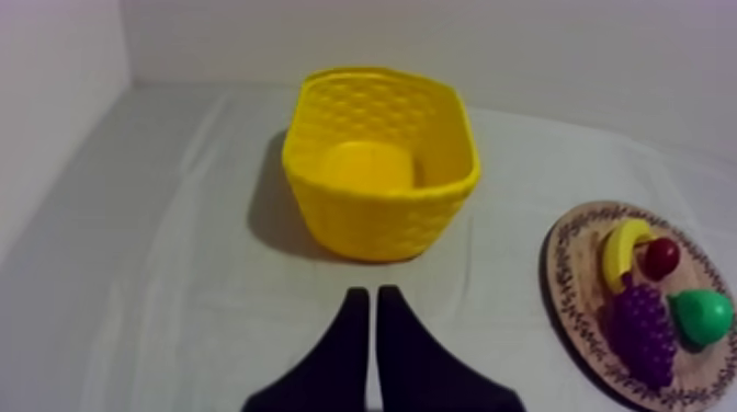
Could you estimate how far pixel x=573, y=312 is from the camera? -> Close to 41.5 centimetres.
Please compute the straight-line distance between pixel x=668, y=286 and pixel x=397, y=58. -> 53.8 centimetres or so.
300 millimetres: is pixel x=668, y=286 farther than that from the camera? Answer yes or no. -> yes
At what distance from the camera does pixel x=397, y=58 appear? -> That's 66.1 centimetres.
